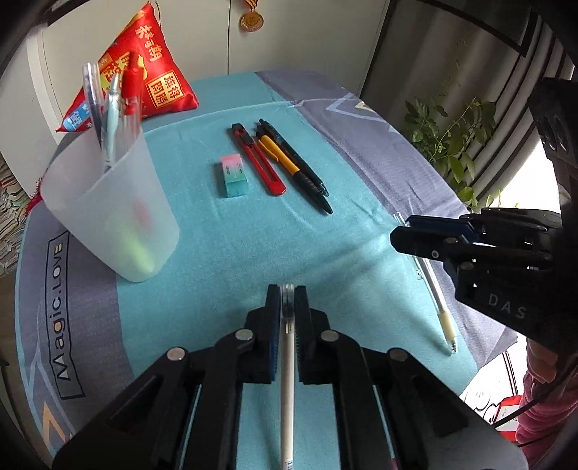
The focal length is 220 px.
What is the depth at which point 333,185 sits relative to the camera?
21.1cm

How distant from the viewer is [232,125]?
0.234m

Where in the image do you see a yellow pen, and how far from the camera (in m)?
(285, 166), 0.210 m

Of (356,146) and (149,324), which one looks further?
(356,146)

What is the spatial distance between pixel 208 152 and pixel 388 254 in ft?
0.674

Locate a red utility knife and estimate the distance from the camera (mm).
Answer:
(258, 161), 211 mm

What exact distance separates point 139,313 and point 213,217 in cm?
9.7

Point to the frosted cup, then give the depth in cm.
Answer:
(108,213), 8.1 cm

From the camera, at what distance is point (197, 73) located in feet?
1.474

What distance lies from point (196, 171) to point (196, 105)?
145mm

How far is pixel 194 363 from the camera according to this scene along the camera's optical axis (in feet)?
0.219

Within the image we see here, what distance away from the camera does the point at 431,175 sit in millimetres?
254

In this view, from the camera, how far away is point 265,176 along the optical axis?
199 mm

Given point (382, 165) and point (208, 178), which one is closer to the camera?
point (208, 178)

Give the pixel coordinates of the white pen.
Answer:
[287,362]

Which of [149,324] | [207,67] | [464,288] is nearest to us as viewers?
[464,288]

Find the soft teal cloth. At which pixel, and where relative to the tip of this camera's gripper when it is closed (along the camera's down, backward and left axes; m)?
(224,253), offset (-0.022, -0.029, 0.048)

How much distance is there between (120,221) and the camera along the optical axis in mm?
91

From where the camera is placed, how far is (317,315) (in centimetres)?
9.6

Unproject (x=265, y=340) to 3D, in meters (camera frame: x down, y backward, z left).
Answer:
(0.040, -0.078, 0.009)

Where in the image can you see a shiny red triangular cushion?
[152, 83]

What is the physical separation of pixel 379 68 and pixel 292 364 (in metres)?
0.973

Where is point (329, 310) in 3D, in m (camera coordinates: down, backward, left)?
(0.052, -0.147, -0.027)
